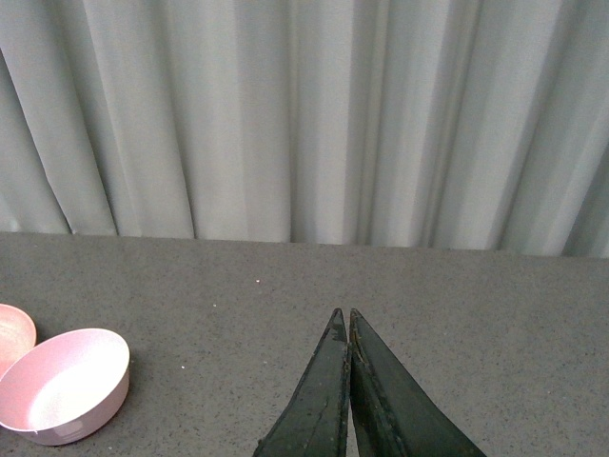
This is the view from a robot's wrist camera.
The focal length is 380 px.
Q1. Check the photo: how much farther is the surface at 547,86 than the surface at 557,385? Tell me briefly.
A1. The surface at 547,86 sits 122 millimeters further back.

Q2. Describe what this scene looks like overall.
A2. A dark grey speckled surface stretches back to a pale grey curtain hanging in folds. Two pinkish bowls sit at the left edge, one of them partly cut off. The dark, pointed jaws of a gripper reach in from the bottom.

Q3. Please estimate how far the bowl at pixel 67,384 lies from the surface at 557,385. Tell me briefly.
A3. Around 546 millimeters, point to point.

Q4. depth of the bowl at pixel 67,384
Tell me briefly.
A4. About 409 millimeters.

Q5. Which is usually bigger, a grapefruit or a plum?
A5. A grapefruit

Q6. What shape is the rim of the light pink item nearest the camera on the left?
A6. Round

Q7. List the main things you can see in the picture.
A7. Two bowls, gripper jaws, a dark surface and a grey curtain

